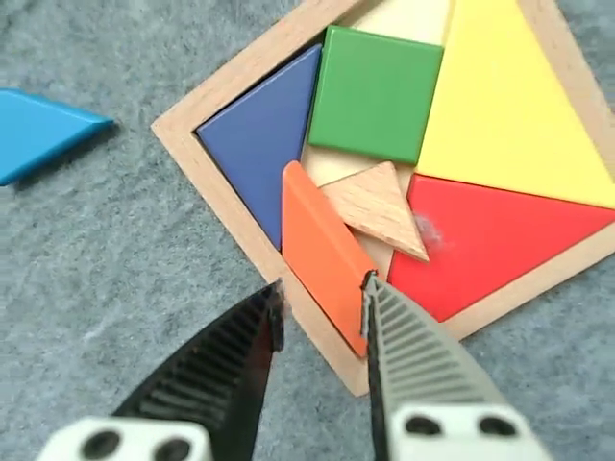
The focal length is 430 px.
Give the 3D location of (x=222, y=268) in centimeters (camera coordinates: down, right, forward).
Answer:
(1.4, -3.2, 16.2)

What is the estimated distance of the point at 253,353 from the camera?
0.10 meters

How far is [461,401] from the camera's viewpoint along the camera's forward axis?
0.08 meters

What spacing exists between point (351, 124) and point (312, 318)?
69 millimetres

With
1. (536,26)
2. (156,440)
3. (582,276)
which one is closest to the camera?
(156,440)

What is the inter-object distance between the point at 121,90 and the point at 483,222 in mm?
129

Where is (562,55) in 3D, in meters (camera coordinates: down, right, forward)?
(-0.053, 0.077, 0.131)

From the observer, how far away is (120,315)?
0.17 m

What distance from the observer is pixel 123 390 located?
0.580 feet

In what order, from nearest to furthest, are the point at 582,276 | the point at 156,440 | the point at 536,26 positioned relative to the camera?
the point at 156,440, the point at 536,26, the point at 582,276

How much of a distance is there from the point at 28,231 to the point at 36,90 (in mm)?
51

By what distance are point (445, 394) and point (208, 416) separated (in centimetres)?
4.4

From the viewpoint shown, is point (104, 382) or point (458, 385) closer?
point (458, 385)

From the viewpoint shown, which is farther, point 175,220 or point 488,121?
point 175,220

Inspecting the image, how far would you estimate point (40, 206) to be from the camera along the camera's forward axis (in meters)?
0.16

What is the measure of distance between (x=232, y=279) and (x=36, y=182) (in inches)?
3.06

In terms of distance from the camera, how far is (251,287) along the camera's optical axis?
0.16 metres

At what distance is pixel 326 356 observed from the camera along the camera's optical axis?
160mm

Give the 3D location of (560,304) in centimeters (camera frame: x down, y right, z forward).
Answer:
(2.7, 9.3, 15.9)

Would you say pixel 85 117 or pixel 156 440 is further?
pixel 85 117

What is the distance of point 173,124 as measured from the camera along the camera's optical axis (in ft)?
0.46

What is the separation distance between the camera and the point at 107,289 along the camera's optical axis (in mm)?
165

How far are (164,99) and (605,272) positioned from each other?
166 millimetres
